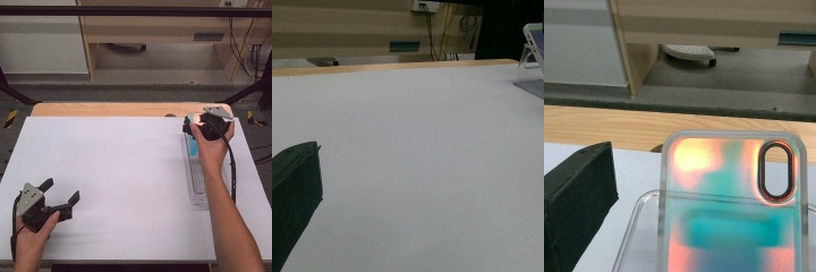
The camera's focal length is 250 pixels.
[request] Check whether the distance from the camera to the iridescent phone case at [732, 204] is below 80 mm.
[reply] no
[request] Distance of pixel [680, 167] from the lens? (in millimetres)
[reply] 132
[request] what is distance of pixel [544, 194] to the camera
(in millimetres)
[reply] 64
